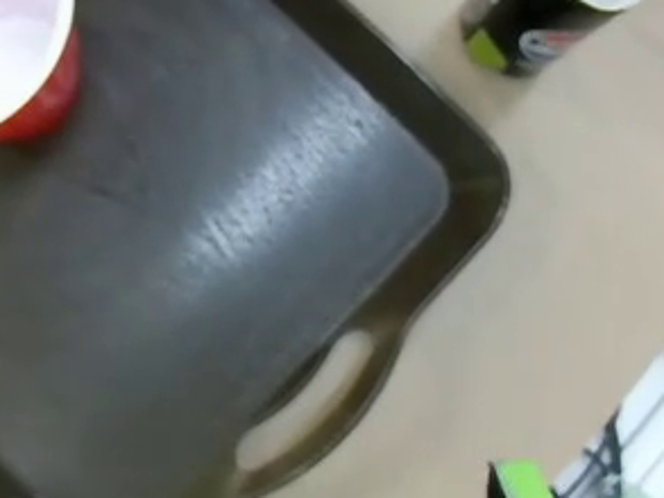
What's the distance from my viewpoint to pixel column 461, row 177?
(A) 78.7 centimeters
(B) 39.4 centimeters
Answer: (B)
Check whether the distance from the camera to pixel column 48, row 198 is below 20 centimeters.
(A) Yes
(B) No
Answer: (B)
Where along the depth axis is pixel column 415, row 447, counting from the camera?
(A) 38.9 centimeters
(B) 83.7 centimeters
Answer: (A)
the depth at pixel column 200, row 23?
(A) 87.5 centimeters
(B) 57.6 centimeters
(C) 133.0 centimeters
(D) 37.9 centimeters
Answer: (D)
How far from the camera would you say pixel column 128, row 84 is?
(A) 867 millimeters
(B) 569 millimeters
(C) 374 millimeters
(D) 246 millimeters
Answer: (C)
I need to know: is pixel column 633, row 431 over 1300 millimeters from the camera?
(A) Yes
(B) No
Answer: (B)
